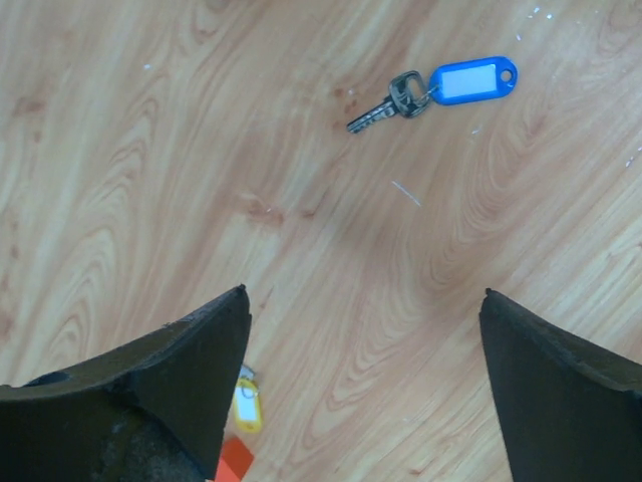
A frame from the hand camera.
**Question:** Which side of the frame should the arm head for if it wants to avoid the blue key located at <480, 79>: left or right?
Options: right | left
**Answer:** left

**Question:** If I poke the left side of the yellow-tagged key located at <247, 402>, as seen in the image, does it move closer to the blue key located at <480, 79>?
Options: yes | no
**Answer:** yes

